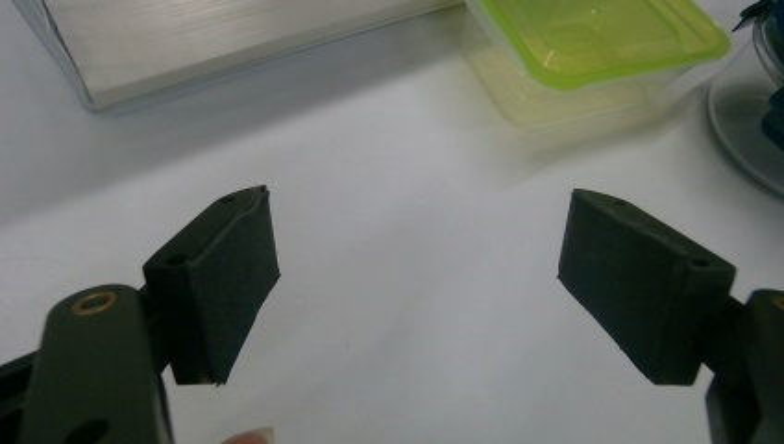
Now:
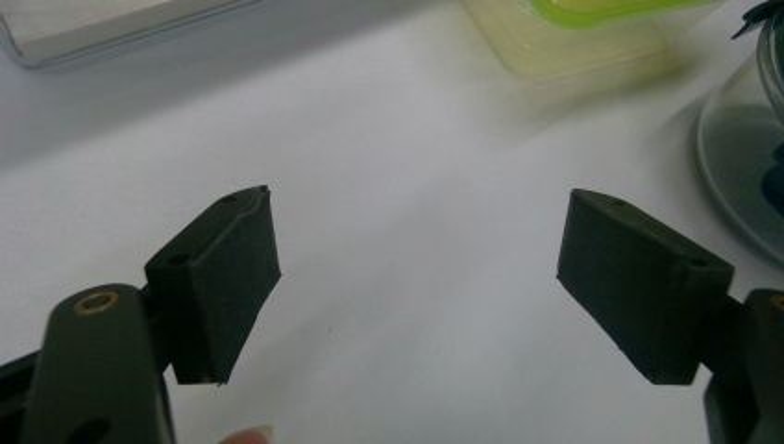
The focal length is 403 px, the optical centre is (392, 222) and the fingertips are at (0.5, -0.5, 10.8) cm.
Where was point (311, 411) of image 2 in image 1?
[308, 417]
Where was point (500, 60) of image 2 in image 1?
[498, 109]
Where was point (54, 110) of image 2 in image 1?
[113, 147]
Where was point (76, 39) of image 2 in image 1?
[137, 88]
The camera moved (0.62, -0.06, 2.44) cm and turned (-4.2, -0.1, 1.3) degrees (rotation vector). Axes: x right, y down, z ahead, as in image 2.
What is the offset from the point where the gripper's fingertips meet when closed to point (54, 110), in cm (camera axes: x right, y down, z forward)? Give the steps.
Match in image 1: (113, 147)
Lens distortion: small
With the camera's turn undone = (113, 147) rotated by (4.2, 0.1, -1.3) degrees = (108, 123)
Shift in x = 108 − 54 = 54 px
Pixels from centre = 108 − 392 = -284 px
Depth = (focal length × move right − pixels from centre × move ahead) / shift = (403 × 0.62 − (-284) × 2.44) / 54 = (249.86 − (-692.96)) / 54 = 942.82 / 54 = 17.5 cm
Right of the camera = (x − centre x) × depth / focal length = (54 − 392) × 17.5 / 403 = -14.7 cm
Down from the camera = (y − centre y) × depth / focal length = (110 − 222) × 17.5 / 403 = -4.9 cm
Offset = (right, down, depth) − fingertips = (-14.7, -4.9, 17.5) − (0.5, -0.5, 10.8) = (-15.2, -4.4, 6.7) cm
Between the fingers? no
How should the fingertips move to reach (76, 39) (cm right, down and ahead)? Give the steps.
Match in image 1: (137, 88)
Lens distortion: small
With the camera's turn undone = (137, 88) rotated by (4.2, 0.1, -1.3) degrees = (128, 61)
Shift in x = 128 − 76 = 52 px
Pixels from centre = 128 − 392 = -264 px
Depth = (focal length × move right − pixels from centre × move ahead) / shift = (403 × 0.62 − (-264) × 2.44) / 52 = (249.86 − (-644.16)) / 52 = 894.02 / 52 = 17.2 cm
Right of the camera = (x − centre x) × depth / focal length = (76 − 392) × 17.2 / 403 = -13.5 cm
Down from the camera = (y − centre y) × depth / focal length = (39 − 222) × 17.2 / 403 = -7.8 cm
Offset = (right, down, depth) − fingertips = (-13.5, -7.8, 17.2) − (0.5, -0.5, 10.8) = (-14.0, -7.3, 6.4) cm
Between the fingers? no
